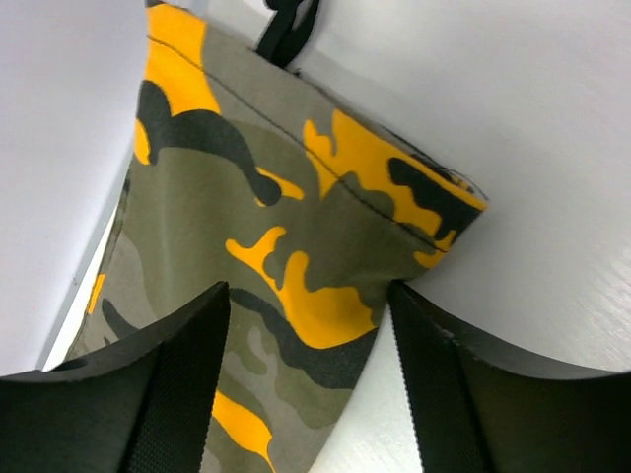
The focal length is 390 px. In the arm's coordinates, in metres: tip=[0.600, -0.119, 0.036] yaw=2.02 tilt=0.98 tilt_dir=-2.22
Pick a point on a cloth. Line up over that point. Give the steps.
Cloth: at (296, 256)
Going straight down, the gripper lands at: (321, 288)
Offset right in the image ≈ -0.014 m
Offset up in the image ≈ 0.012 m
Image right, in the arm's axes = (cos(yaw), sin(yaw)) = (cos(2.02), sin(2.02)) = (-0.434, 0.901)
Image up, in the arm's axes = (-sin(yaw), cos(yaw)) = (-0.901, -0.434)
Move = offset right * image right + offset up * image up = -0.014 * (-0.434, 0.901) + 0.012 * (-0.901, -0.434) = (-0.005, -0.018) m
Target = tip + move = (0.600, -0.119) + (-0.005, -0.018) = (0.595, -0.137) m
Distance to move = sqrt((-0.005)^2 + (-0.018)^2) = 0.019 m
Lined up before moving (within 0.02 m)? 0.019 < 0.02, so yes
